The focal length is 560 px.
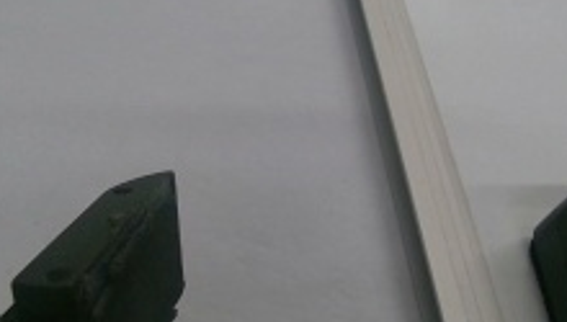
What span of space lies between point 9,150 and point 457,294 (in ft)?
0.42

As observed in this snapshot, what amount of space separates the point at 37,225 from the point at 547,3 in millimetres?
200

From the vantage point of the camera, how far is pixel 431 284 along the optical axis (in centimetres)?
13.8

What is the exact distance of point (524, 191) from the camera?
0.536 ft

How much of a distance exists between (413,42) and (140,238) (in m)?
0.14

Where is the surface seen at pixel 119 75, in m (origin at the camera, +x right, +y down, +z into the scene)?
(-0.051, -0.027, 0.183)

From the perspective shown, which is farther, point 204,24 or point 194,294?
point 204,24

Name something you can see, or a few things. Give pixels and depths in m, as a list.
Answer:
- frame strip [431,209]: 0.150 m
- eraser [565,315]: 0.133 m

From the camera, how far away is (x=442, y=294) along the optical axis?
135 millimetres

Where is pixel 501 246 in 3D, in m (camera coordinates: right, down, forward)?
(0.061, 0.024, 0.152)

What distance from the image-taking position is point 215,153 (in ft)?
0.55

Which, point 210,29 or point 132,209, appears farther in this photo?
point 210,29

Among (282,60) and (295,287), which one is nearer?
(295,287)

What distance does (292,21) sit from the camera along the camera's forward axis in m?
0.21

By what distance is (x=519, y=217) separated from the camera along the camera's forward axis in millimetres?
158

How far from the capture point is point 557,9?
8.58 inches

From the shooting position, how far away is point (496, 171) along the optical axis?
0.548 feet

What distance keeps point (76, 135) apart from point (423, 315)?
11.1 cm
